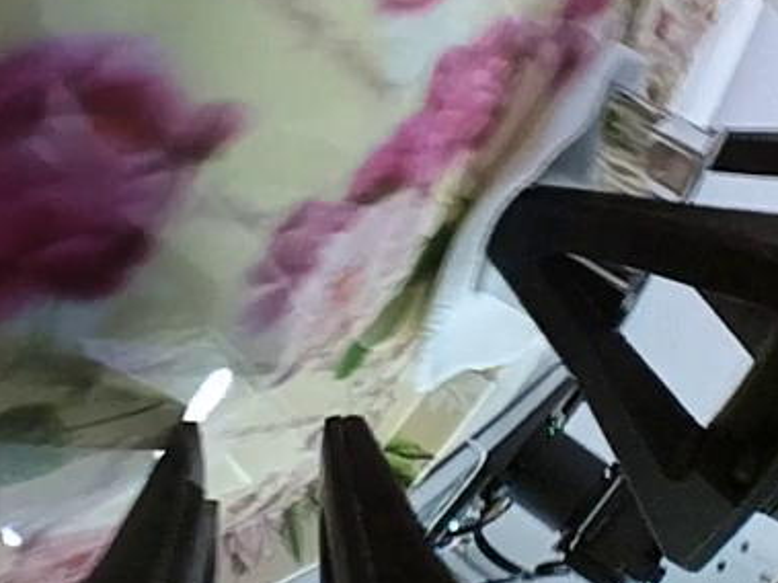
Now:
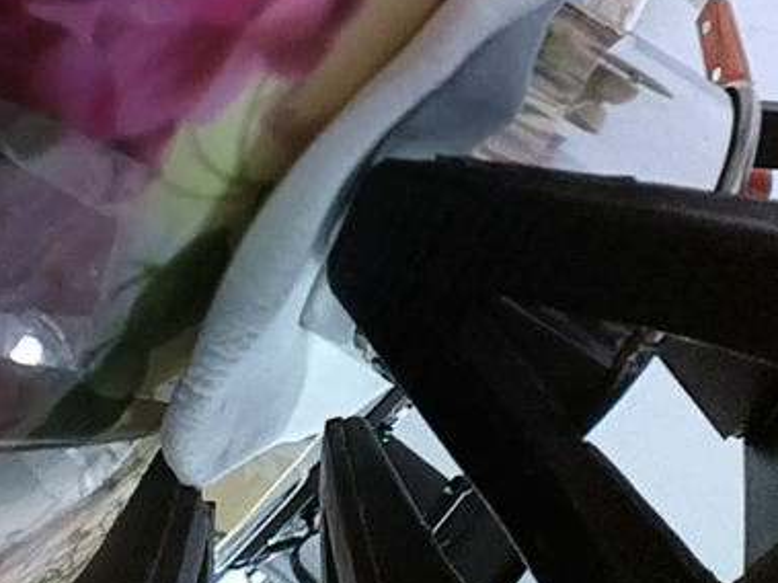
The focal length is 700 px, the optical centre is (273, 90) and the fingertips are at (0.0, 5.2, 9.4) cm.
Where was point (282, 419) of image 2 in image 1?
[467, 352]
